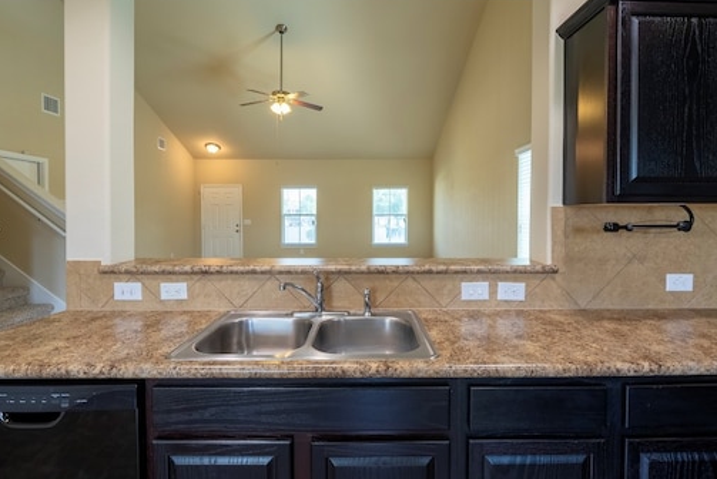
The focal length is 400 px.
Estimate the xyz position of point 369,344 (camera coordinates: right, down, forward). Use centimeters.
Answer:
(5, 44, 170)

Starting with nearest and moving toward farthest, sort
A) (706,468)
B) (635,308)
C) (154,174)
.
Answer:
(706,468) < (635,308) < (154,174)

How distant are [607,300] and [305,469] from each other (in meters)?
1.50

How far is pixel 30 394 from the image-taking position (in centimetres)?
116

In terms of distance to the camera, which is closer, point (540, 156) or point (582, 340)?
point (582, 340)

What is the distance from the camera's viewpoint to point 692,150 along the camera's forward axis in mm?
1433

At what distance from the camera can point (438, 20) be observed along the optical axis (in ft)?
16.5

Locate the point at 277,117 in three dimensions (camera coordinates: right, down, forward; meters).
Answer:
(-1.53, -2.31, 7.43)

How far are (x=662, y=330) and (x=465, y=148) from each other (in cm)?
471

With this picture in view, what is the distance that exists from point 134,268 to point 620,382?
190 cm

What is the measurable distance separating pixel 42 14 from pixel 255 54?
7.93ft

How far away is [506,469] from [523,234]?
2958 mm

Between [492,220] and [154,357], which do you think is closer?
[154,357]

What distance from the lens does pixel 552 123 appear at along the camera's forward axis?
1763mm

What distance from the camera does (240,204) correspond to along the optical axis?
9038mm

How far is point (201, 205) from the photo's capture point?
29.6 feet

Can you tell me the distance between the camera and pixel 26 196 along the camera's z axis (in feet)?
11.8

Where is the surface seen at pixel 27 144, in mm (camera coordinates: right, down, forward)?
(-3599, -1039, 4328)

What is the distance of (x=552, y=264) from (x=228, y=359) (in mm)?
1434

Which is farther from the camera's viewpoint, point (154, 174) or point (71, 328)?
point (154, 174)

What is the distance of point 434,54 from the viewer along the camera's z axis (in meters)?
5.66

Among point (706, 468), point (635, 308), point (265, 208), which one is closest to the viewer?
point (706, 468)

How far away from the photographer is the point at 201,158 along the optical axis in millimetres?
8935
